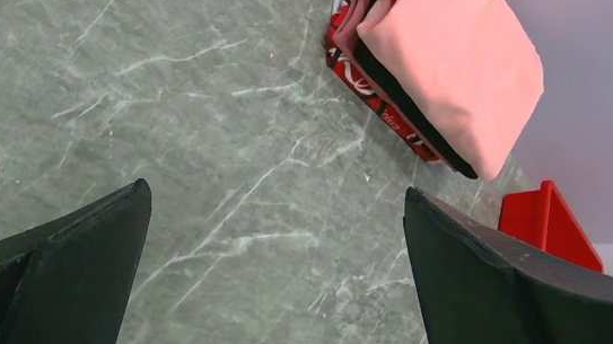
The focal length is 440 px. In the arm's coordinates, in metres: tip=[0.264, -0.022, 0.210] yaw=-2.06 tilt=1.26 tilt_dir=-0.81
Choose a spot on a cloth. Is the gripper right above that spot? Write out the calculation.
Cloth: pixel (441, 29)
Spot straight below the gripper: (73, 221)
Gap right in the picture ≈ 0.294 m
Gap up in the picture ≈ 0.204 m
Picture right, in the arm's axes = (cos(yaw), sin(yaw)) = (cos(-2.06), sin(-2.06)) = (-0.470, -0.883)
Picture up, in the arm's axes = (-sin(yaw), cos(yaw)) = (0.883, -0.470)
Move = gap right × picture right + gap up × picture up = 0.294 × (-0.470, -0.883) + 0.204 × (0.883, -0.470) = (0.042, -0.355) m
New position = tip + move = (0.264, -0.022) + (0.042, -0.355) = (0.306, -0.377) m
Distance to move = √(0.042² + (-0.355)²) = 0.357 m
Lined up (within 0.02 m)? 0.357 ≥ 0.02, so no
